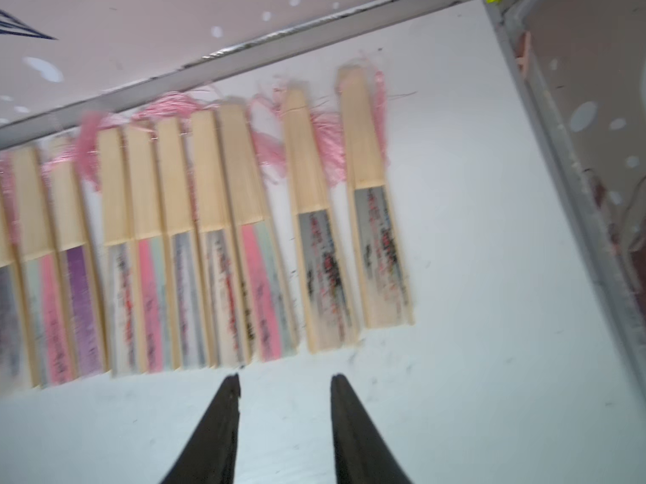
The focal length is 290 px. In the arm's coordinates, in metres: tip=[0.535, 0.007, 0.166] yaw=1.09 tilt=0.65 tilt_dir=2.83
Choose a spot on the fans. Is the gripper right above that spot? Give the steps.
Fans: pixel (178, 247)
Where the gripper would land: (306, 325)
Gap right in the picture ≈ -0.110 m
Gap up in the picture ≈ 0.059 m
Picture right, in the arm's axes = (cos(yaw), sin(yaw)) = (cos(1.09), sin(1.09)) = (0.462, 0.887)
Picture up, in the arm's axes = (-sin(yaw), cos(yaw)) = (-0.887, 0.462)
Move = gap right · picture right + gap up · picture up = -0.110 · (0.462, 0.887) + 0.059 · (-0.887, 0.462) = (-0.103, -0.070) m
New position = tip + move = (0.535, 0.007) + (-0.103, -0.070) = (0.432, -0.063) m
Distance to move = √((-0.103)² + (-0.070)²) = 0.125 m
Lined up (within 0.02 m)? 0.125 ≥ 0.02, so no
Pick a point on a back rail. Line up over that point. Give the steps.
Back rail: pixel (275, 39)
Where the gripper would land: (306, 325)
Gap right in the picture ≈ -0.029 m
Gap up in the picture ≈ 0.257 m
Picture right, in the arm's axes = (cos(yaw), sin(yaw)) = (cos(1.09), sin(1.09)) = (0.462, 0.887)
Picture up, in the arm's axes = (-sin(yaw), cos(yaw)) = (-0.887, 0.462)
Move = gap right · picture right + gap up · picture up = -0.029 · (0.462, 0.887) + 0.257 · (-0.887, 0.462) = (-0.241, 0.093) m
New position = tip + move = (0.535, 0.007) + (-0.241, 0.093) = (0.294, 0.100) m
Distance to move = √((-0.241)² + 0.093²) = 0.258 m
Lined up before moving (within 0.02 m)? 0.258 ≥ 0.02, so no
